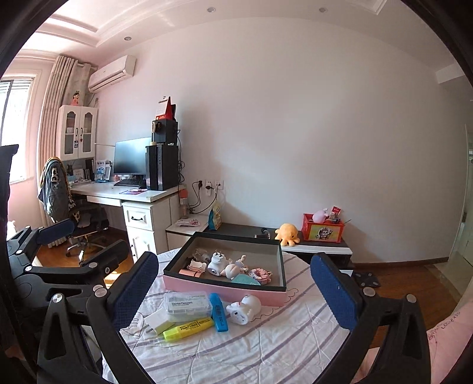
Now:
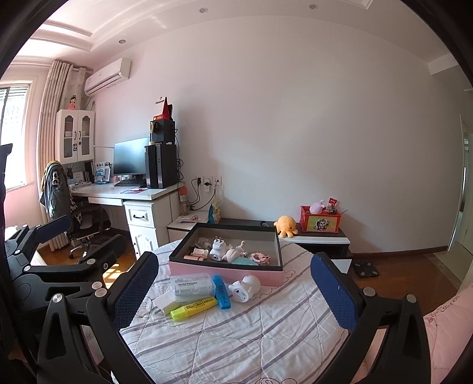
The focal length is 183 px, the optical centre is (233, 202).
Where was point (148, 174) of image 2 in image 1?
[148, 175]
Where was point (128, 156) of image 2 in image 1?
[129, 156]
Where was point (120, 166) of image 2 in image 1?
[121, 165]
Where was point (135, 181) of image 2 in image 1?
[135, 181]
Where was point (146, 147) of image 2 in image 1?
[147, 147]
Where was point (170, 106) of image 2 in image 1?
[173, 106]
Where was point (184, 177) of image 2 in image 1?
[185, 180]
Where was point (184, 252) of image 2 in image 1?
[181, 264]
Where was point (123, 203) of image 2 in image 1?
[121, 204]
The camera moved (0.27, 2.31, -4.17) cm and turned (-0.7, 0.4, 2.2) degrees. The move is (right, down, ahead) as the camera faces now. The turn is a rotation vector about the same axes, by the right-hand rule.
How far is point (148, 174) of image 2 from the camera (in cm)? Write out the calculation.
In image 1: (148, 175)
Lens distortion: too large to triangulate
Depth ≈ 139.1 cm
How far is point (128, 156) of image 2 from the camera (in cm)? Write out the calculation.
In image 1: (129, 156)
Lens distortion: too large to triangulate
Depth ≈ 160.9 cm
